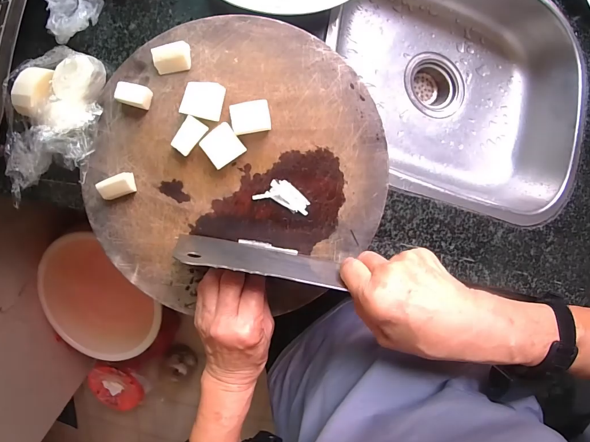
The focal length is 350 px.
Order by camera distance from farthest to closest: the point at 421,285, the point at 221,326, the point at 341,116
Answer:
the point at 341,116 → the point at 221,326 → the point at 421,285

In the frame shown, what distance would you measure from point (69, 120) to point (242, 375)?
309 millimetres

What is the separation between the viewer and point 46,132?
0.903 ft

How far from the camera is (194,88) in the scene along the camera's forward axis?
301 mm

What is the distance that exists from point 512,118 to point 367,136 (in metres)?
0.385

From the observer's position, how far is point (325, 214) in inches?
13.52

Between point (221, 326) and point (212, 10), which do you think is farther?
point (212, 10)

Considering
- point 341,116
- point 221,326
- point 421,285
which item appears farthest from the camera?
point 341,116

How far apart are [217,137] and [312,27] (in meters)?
0.152

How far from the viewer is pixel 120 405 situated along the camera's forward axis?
1.182 m

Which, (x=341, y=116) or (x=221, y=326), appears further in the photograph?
(x=341, y=116)

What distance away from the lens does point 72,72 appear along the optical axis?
29.3 centimetres

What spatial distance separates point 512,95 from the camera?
0.507m

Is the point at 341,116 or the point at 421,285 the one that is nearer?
the point at 421,285

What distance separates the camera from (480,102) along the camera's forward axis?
0.525 metres

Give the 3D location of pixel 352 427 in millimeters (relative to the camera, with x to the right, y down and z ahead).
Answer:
(52, 167, 251)

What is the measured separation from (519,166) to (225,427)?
58.7 cm

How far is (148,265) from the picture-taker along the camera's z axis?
343 mm

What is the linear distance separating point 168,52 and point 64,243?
28.02 inches

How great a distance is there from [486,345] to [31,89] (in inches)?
19.40

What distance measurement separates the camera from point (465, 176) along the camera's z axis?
54.6 cm

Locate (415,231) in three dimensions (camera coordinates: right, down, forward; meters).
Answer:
(0.143, 0.010, 0.402)

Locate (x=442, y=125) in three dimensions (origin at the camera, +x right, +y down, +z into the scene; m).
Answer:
(0.247, -0.162, 0.534)
